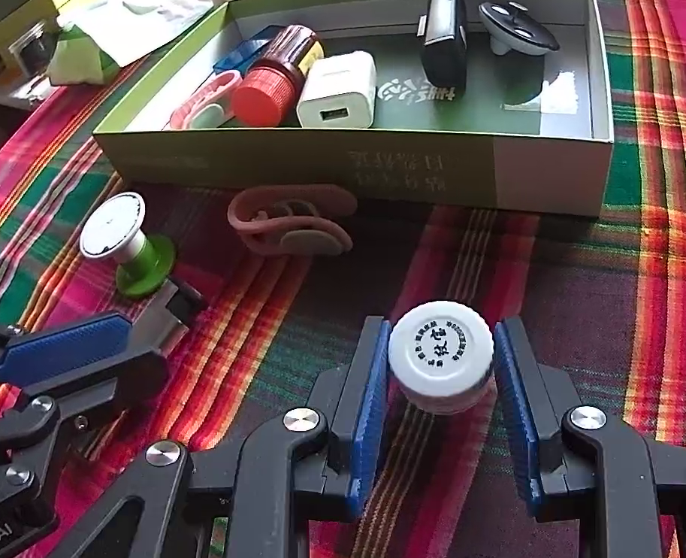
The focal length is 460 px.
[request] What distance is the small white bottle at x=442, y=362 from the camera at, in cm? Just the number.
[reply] 11.1
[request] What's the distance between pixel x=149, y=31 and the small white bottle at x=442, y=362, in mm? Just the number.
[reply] 398
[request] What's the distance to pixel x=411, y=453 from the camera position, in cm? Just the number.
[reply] 12.2
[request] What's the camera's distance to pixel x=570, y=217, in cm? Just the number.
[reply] 14.6
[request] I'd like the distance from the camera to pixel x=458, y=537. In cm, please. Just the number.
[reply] 10.5
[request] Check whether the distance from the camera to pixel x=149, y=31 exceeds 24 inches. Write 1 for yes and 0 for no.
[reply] 0
